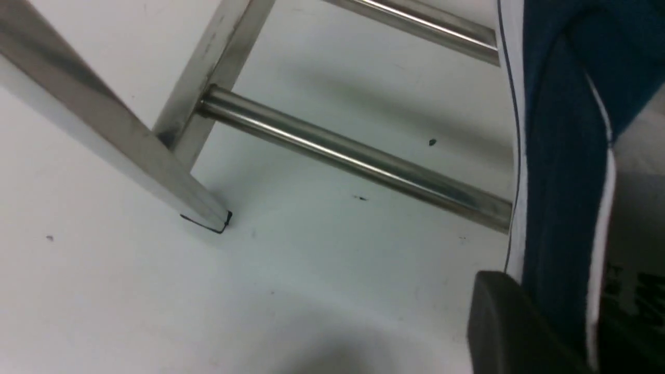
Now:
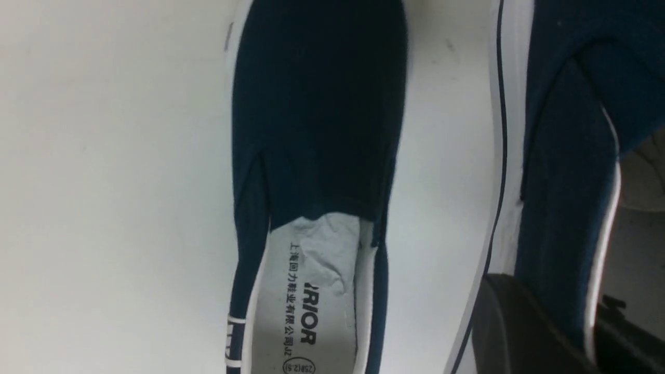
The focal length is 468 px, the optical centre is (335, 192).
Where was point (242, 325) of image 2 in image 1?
out of view
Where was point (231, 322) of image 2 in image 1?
out of view
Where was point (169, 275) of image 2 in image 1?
out of view
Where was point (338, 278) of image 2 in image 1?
out of view
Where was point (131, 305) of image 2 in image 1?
out of view
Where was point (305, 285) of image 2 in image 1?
out of view
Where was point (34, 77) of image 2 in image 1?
out of view
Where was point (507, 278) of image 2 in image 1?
on the gripper
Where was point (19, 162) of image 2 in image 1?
out of view
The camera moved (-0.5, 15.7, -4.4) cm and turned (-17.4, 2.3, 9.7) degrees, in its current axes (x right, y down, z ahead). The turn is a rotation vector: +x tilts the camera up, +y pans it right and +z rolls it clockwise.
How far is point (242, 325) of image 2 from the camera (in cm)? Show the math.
Match in image 1: out of view, so can't triangulate
Depth by eye ≈ 20.4 cm
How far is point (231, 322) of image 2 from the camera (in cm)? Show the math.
Match in image 1: out of view, so can't triangulate
Depth by eye ≈ 20.6 cm
